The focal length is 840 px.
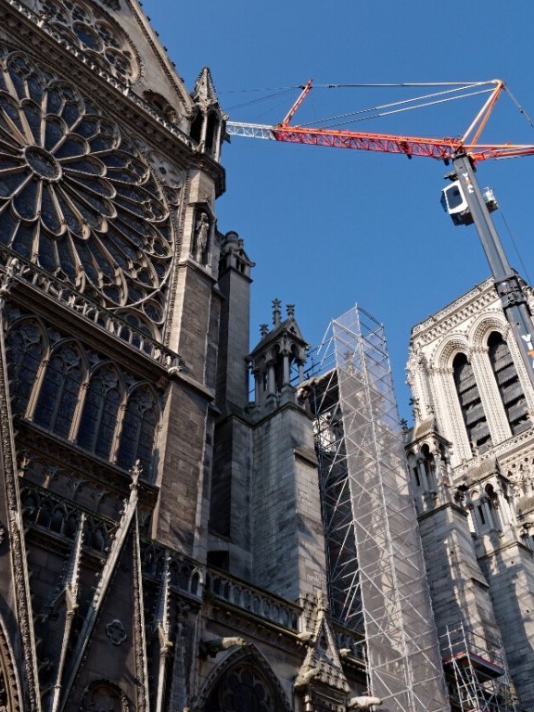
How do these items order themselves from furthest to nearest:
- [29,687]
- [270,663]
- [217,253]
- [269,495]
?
[217,253] → [269,495] → [270,663] → [29,687]

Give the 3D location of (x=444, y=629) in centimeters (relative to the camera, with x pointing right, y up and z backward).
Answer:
(489, -747, -2402)

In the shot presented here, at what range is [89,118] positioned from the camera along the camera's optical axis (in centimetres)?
2257

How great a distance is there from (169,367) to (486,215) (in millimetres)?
10902

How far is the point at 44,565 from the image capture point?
12267 millimetres

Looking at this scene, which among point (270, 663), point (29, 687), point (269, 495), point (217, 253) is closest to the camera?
point (29, 687)

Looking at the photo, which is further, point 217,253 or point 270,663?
point 217,253

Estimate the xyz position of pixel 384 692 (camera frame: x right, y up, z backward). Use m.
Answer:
(2.41, -6.90, -18.07)

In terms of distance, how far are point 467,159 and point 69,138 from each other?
12.3 m

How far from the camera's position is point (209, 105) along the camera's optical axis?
26.6 metres

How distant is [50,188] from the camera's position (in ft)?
64.6

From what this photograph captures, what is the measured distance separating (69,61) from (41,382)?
1108 cm

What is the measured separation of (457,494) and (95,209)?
49.7 feet

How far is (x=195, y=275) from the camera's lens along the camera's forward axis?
21.3 metres

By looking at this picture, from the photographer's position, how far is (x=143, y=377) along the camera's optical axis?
18.1 m

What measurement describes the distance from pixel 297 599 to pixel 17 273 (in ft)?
28.0

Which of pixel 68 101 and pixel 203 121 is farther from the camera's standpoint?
pixel 203 121

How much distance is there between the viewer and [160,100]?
85.5ft

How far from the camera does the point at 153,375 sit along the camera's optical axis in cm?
1826

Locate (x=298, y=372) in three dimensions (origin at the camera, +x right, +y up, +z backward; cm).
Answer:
(90, -44, -2381)

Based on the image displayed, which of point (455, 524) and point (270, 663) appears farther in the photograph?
point (455, 524)

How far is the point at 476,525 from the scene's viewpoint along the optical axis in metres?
30.9

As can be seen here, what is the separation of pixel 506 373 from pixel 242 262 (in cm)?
3438
